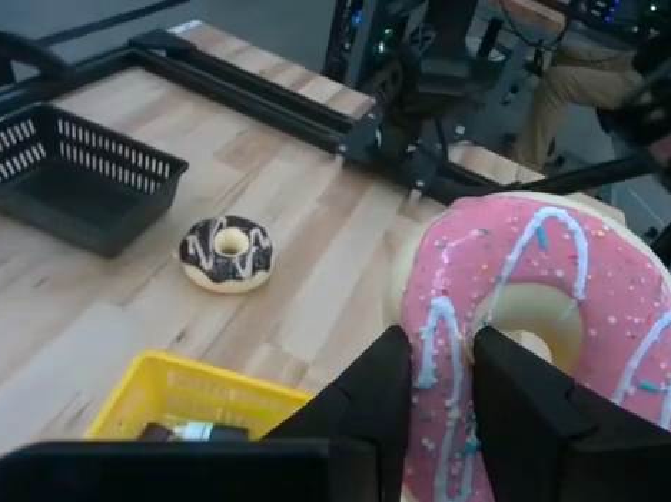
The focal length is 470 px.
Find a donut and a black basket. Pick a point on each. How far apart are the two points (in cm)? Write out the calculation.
Donut: at (226, 245), depth ≈ 42.2 cm
Black basket: at (45, 166), depth ≈ 44.4 cm
Gap across the image ≈ 20.1 cm
Depth gap = 44.4 - 42.2 = 2.2 cm
Distance = √(gap across the image² + depth gap²) = √(20.1² + 2.2²) = 20.2 cm
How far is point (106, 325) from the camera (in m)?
0.36
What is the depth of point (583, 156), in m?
2.56
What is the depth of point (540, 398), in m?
0.07
